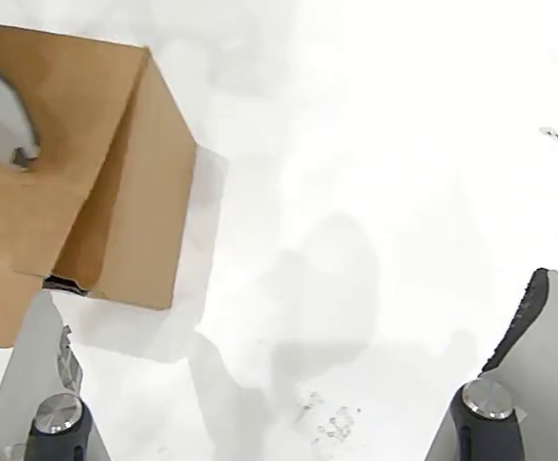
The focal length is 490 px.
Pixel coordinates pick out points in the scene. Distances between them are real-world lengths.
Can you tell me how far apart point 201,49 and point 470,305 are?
6.88 inches

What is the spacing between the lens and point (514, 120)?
23.1 centimetres

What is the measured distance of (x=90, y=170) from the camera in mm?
139

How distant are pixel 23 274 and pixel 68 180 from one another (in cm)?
2.9

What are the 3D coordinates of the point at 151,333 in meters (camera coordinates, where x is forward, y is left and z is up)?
(0.220, 0.060, -0.047)

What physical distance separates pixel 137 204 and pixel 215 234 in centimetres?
6.2

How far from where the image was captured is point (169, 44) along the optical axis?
0.25 m

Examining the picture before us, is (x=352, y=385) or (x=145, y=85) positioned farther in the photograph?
(x=352, y=385)

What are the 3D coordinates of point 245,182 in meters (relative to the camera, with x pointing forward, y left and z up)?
(0.231, 0.018, 0.021)

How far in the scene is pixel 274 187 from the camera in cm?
23.0

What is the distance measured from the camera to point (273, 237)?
0.740 feet

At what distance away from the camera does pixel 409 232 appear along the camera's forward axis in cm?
22.3

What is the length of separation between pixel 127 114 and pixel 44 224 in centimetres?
4.3

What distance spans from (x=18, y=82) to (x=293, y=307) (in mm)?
133

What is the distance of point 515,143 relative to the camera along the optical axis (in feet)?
0.75

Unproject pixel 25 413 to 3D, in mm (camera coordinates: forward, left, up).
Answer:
(87, 46, -33)

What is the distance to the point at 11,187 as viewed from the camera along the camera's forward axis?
0.439 ft

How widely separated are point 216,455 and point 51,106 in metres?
0.15

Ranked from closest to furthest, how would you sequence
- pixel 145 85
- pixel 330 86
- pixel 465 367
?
pixel 145 85, pixel 465 367, pixel 330 86

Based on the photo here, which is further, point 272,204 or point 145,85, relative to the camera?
point 272,204

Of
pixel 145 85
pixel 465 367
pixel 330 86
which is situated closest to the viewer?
pixel 145 85

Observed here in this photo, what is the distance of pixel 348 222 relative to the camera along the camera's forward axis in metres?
0.23
